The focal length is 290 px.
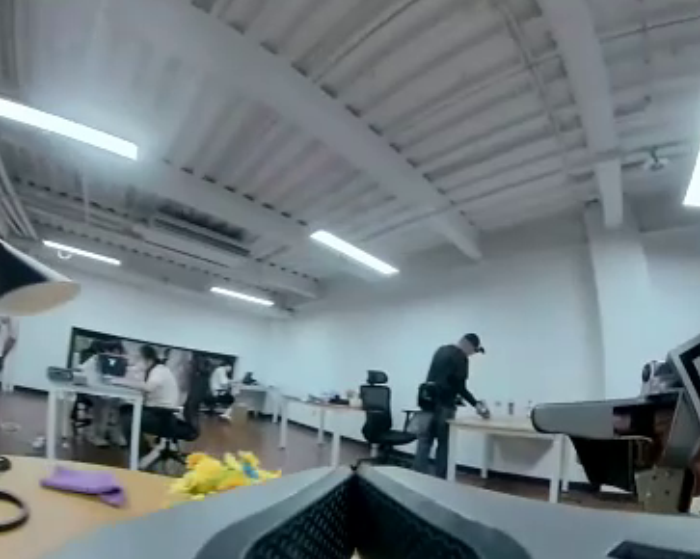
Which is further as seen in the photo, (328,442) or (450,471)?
(328,442)

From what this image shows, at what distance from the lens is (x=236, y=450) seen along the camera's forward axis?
3304 mm

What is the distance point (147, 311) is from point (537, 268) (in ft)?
20.47

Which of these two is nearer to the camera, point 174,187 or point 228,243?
point 174,187

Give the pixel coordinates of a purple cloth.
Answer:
(85,484)

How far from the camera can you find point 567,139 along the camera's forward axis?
2001 millimetres

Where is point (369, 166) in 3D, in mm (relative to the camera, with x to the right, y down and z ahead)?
(149, -904, 2304)

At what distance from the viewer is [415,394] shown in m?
3.74

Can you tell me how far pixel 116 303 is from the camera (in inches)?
180.56

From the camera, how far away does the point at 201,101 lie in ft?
6.80

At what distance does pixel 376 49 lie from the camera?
1.65 m

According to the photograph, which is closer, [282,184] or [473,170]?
[473,170]

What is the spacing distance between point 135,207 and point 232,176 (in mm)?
1769

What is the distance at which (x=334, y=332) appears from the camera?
17.386 ft

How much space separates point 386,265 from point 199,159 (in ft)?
7.52

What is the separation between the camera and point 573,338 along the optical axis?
256.3 cm

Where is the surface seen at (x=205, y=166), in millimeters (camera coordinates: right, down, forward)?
(-1488, -1194, 2845)

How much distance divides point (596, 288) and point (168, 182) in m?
4.57
